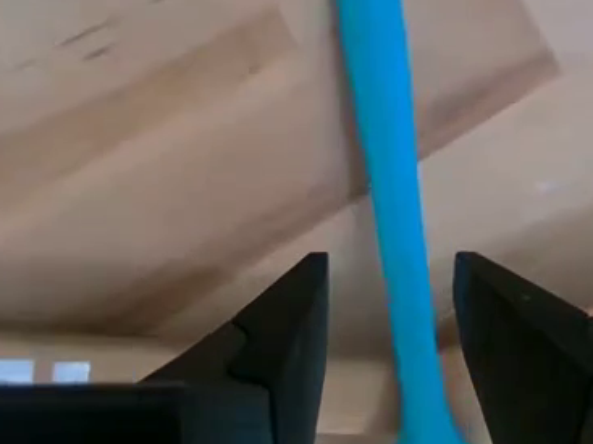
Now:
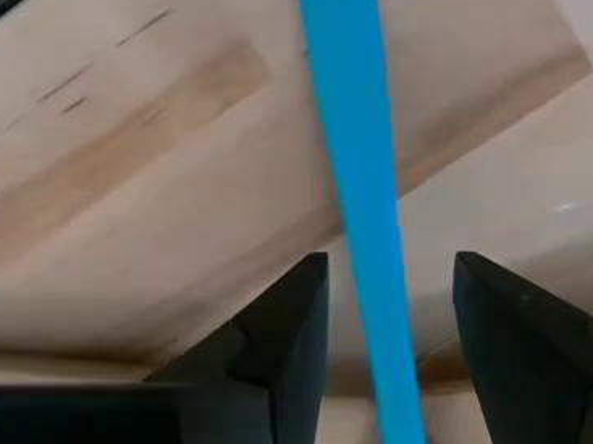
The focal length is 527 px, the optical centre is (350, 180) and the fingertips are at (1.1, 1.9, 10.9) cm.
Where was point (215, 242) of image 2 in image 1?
[232, 203]
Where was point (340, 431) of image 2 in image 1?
[355, 400]
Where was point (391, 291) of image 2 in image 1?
[412, 258]
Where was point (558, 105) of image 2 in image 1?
[533, 100]
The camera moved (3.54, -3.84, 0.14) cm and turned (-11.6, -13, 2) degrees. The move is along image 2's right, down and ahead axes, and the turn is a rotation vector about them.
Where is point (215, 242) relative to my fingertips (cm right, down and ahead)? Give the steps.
Same point in image 1: (232, 203)
Lens distortion: small
Corrected for the turn = (232, 203) rotated by (11.6, 13, -2) degrees = (352, 98)
Disparity in y = 98 - 242 = -144 px
Pixels from centre = 98 - 180 = -82 px
Depth = (focal length × move down - pixels from centre × move ahead) / disparity = (527 × (-3.84) - (-82) × 0.14) / (-144) = (-2023.68 - (-11.48)) / (-144) = -2012.2 / (-144) = 14.0 cm
Right of the camera = (x - centre x) × depth / focal length = (215 - 350) × 14.0 / 527 = -3.6 cm
Down from the camera = (y - centre y) × depth / focal length = (242 - 180) × 14.0 / 527 = 1.6 cm
Offset = (right, down, depth) - fingertips = (-3.6, 1.6, 14.0) - (1.1, 1.9, 10.9) = (-4.7, -0.3, 3.1) cm
Is that point where the fingertips would close? no
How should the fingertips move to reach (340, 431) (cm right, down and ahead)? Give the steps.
Same point in image 1: (355, 400)
Lens distortion: small
Corrected for the turn = (355, 400) rotated by (11.6, 13, -2) degrees = (479, 285)
Disparity in y = 285 - 431 = -146 px
Pixels from centre = 285 - 180 = 105 px
Depth = (focal length × move down - pixels from centre × move ahead) / disparity = (527 × (-3.84) - 105 × 0.14) / (-146) = (-2023.68 - 14.7) / (-146) = -2038.38 / (-146) = 14.0 cm
Right of the camera = (x - centre x) × depth / focal length = (340 - 350) × 14.0 / 527 = -0.3 cm
Down from the camera = (y - centre y) × depth / focal length = (431 - 180) × 14.0 / 527 = 6.7 cm
Offset = (right, down, depth) - fingertips = (-0.3, 6.7, 14.0) - (1.1, 1.9, 10.9) = (-1.4, 4.8, 3.1) cm
Is that point where the fingertips would close? no
